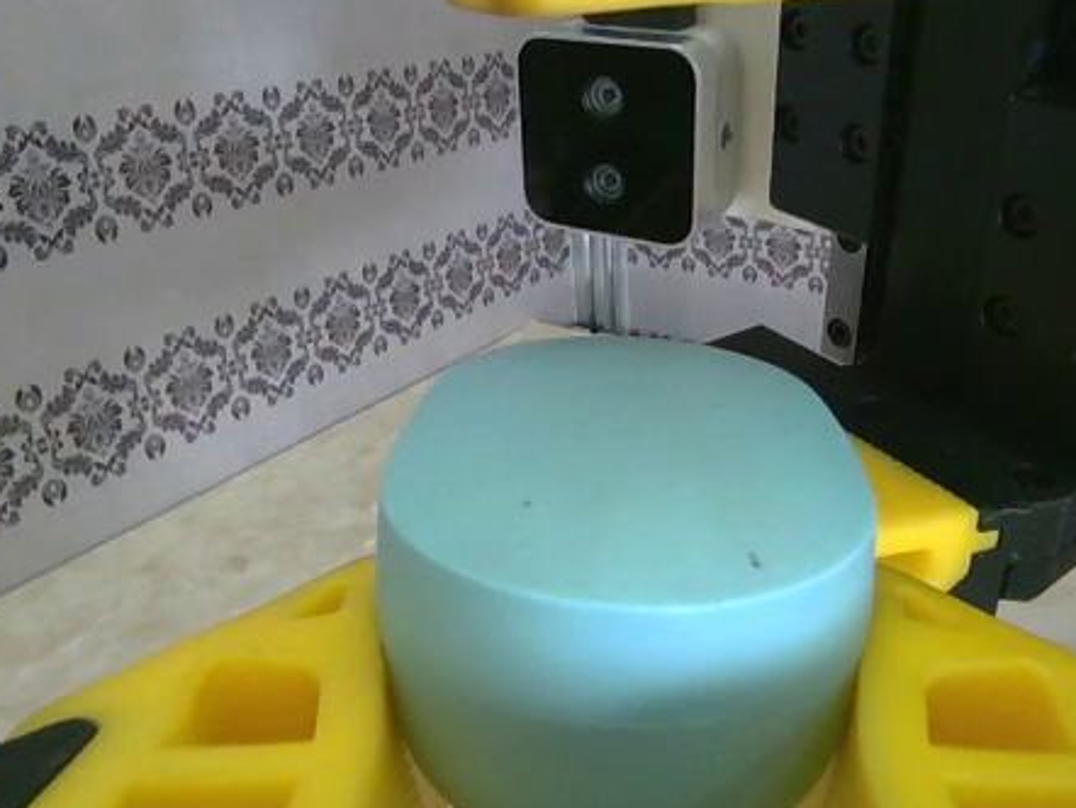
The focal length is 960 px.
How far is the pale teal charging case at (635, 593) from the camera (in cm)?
6.8
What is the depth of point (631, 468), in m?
0.072
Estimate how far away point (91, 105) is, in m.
0.508
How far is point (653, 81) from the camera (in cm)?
18.1
